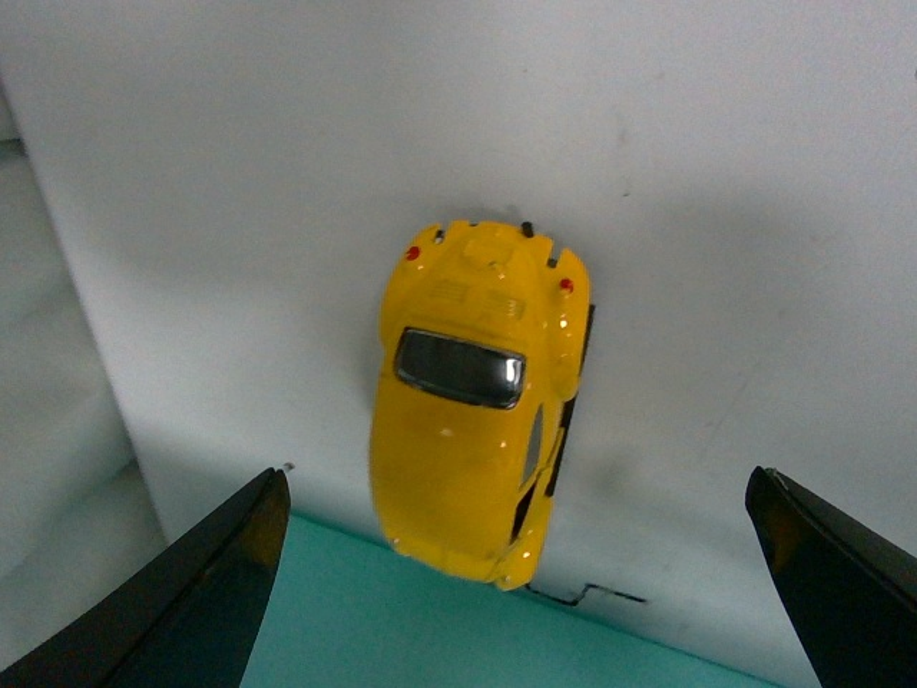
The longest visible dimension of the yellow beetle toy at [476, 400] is 7.6 centimetres.
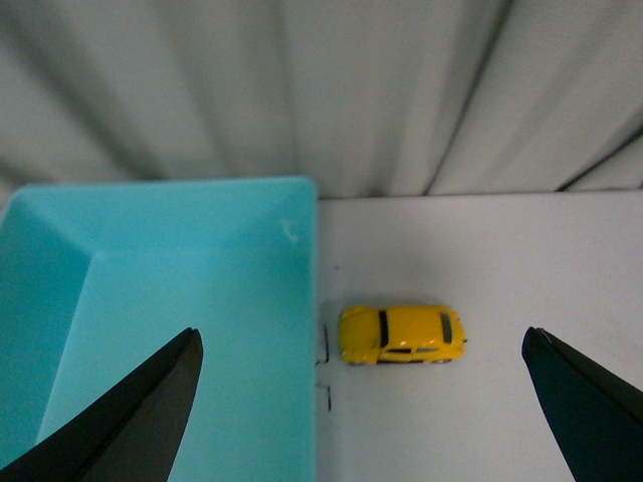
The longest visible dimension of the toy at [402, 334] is 10.2 centimetres.
